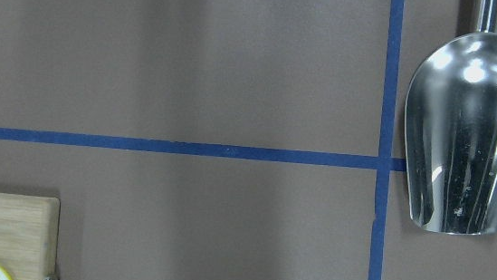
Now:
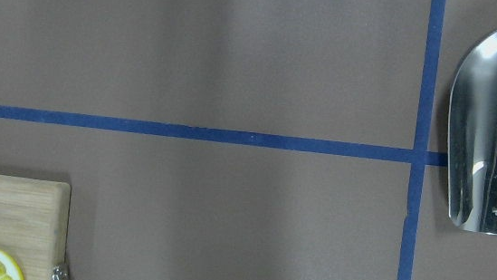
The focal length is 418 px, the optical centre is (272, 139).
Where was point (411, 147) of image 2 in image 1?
[376, 154]
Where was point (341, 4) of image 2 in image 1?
[307, 24]
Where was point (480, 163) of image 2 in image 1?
[439, 168]
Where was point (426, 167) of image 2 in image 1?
[391, 172]
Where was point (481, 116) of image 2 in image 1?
[436, 123]
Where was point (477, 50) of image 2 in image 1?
[429, 62]
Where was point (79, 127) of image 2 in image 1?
[67, 145]
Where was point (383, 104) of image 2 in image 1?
[349, 115]
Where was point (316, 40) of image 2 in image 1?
[285, 58]
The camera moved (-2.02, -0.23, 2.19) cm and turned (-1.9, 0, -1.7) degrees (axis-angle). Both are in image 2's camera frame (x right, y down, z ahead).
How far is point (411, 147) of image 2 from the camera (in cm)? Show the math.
Match in image 1: (376, 154)
Lens distortion: small
Corrected for the turn = (376, 154) rotated by (1.9, 0, 1.7) degrees = (376, 143)
Disparity in x = 376 - 411 = -35 px
Pixels from centre = 376 - 272 = 104 px
Depth = (focal length * move right - pixels from centre * move ahead) / disparity = (418 * (-2.02) - 104 * 2.19) / (-35) = (-844.36 - 227.76) / (-35) = -1072.12 / (-35) = 30.6 cm
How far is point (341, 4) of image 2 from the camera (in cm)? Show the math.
Match in image 1: (307, 24)
Lens distortion: small
Corrected for the turn = (307, 24) rotated by (1.9, 0, 1.7) degrees = (311, 10)
Disparity in x = 311 - 341 = -30 px
Pixels from centre = 311 - 272 = 39 px
Depth = (focal length * move right - pixels from centre * move ahead) / disparity = (418 * (-2.02) - 39 * 2.19) / (-30) = (-844.36 - 85.41) / (-30) = -929.77 / (-30) = 31.0 cm
